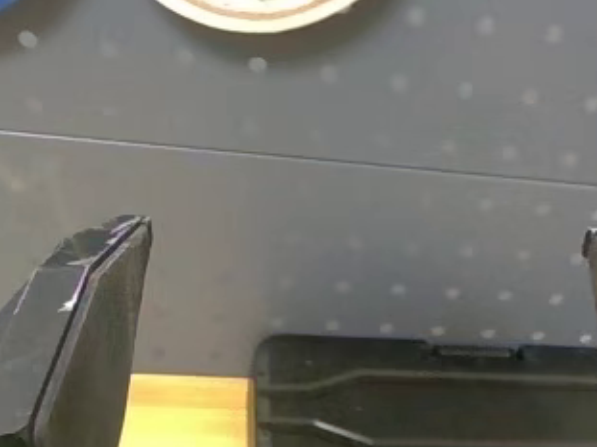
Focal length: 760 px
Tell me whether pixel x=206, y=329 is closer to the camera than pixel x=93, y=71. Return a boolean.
false

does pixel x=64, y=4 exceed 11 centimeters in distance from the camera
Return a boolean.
true

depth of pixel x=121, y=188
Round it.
Depth: 28 centimeters.

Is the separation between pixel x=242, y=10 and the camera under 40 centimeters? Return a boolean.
true

